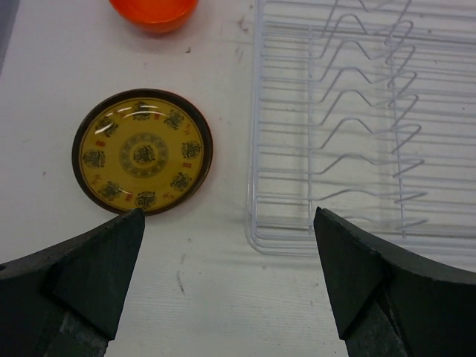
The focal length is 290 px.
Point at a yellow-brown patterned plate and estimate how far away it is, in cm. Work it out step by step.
Pixel: (143, 145)
Edge pixels: (72, 152), (212, 152)
Size in the image = 212 − 72 = 140 px
Actual size ≈ 15.3 cm
Depth = focal length × actual size / size in the image = 290 × 15.3 / 140 = 31.7 cm
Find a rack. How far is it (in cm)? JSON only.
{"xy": [364, 129], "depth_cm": 37.6}
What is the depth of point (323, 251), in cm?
12.8
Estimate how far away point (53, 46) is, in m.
0.375
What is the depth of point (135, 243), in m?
0.141
